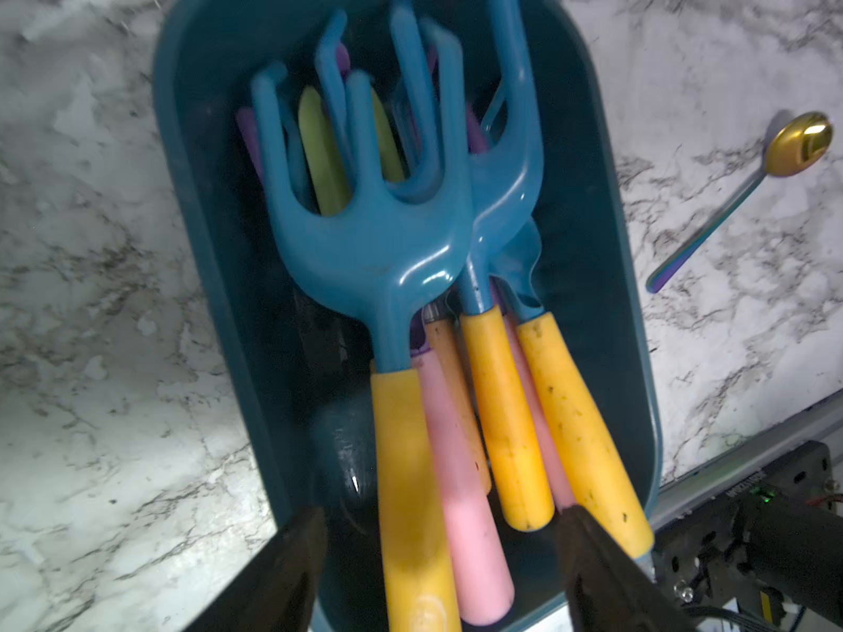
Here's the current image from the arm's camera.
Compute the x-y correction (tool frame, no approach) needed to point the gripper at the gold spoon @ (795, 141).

Right by 27.3 centimetres, up by 8.2 centimetres.

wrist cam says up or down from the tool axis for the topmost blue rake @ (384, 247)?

Up.

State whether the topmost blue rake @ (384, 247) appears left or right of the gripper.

Left.

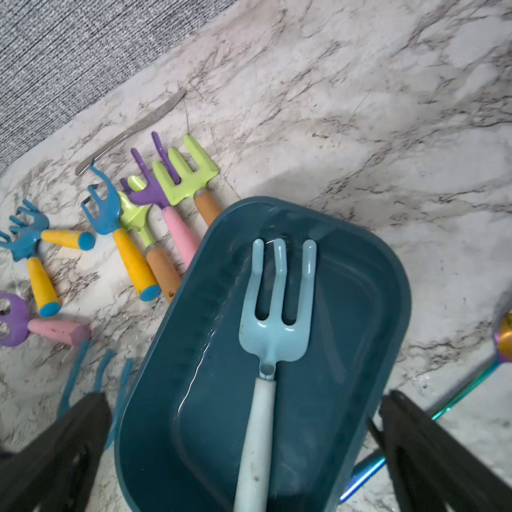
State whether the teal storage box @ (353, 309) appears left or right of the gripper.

Right.

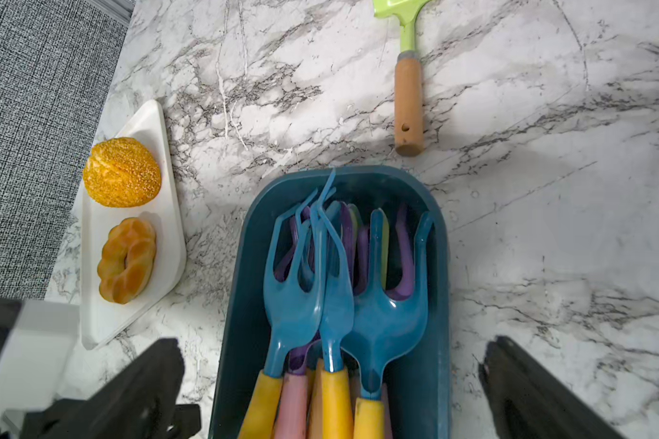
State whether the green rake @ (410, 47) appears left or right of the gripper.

Right.

